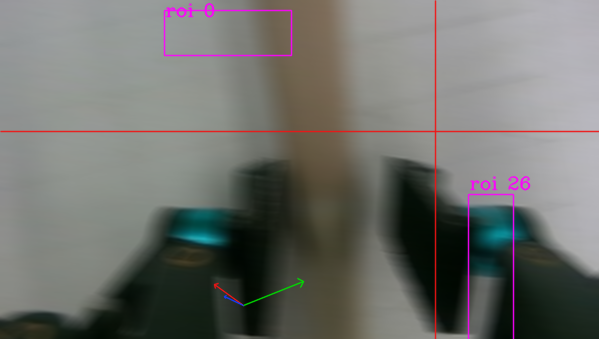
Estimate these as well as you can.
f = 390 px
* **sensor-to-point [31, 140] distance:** 104 millimeters.
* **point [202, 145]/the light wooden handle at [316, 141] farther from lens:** Point [202, 145].
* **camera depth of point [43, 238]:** 104 millimeters.
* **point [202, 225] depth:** 67 millimeters.
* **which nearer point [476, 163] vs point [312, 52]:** Point [312, 52].
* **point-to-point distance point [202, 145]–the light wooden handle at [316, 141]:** 37 millimeters.
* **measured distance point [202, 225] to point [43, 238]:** 66 millimeters.
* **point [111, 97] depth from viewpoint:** 105 millimeters.
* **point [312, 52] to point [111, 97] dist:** 58 millimeters.
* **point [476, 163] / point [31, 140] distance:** 124 millimeters.
